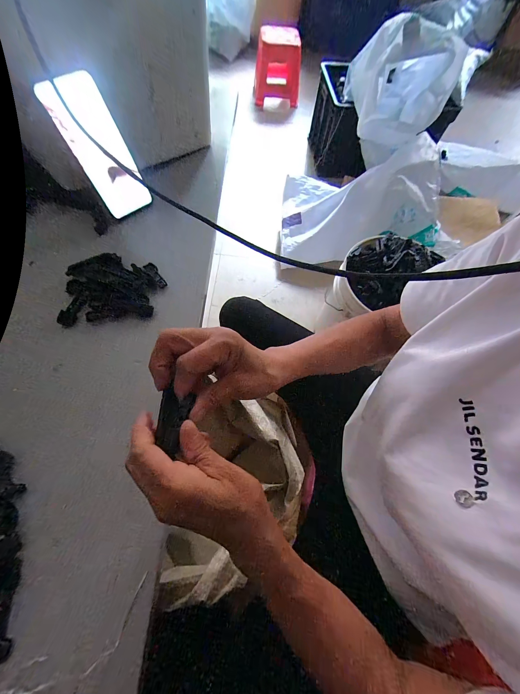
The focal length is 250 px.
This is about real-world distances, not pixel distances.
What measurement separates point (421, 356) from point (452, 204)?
1.370 meters

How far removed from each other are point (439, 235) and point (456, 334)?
1.199 metres

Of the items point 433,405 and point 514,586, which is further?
point 433,405

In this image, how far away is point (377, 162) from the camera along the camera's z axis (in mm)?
1196

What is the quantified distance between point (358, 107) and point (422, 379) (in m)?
1.507

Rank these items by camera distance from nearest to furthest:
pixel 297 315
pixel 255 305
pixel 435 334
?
1. pixel 435 334
2. pixel 255 305
3. pixel 297 315

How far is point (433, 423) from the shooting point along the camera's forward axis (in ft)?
0.739

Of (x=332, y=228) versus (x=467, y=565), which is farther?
(x=332, y=228)

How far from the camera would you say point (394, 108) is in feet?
3.530

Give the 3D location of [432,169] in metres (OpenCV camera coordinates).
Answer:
(0.689, -0.705, 1.007)

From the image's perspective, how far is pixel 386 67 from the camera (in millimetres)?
825

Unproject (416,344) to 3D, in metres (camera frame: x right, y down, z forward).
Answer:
(0.164, -0.002, 0.265)

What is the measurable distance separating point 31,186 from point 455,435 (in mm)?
655

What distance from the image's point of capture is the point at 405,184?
3.245ft

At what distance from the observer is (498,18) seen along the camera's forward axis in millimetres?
1529

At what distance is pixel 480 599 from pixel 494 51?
114.28 inches

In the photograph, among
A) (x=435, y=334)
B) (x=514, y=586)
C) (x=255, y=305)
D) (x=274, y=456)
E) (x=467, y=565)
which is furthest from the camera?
(x=255, y=305)

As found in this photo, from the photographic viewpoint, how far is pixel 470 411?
0.206 meters

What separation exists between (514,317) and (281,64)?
2080mm

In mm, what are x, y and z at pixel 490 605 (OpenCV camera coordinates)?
(141, 158, 154)

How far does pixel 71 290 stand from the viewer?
1.178 ft

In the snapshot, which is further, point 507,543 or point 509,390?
point 509,390

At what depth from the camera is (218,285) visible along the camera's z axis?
1.069m
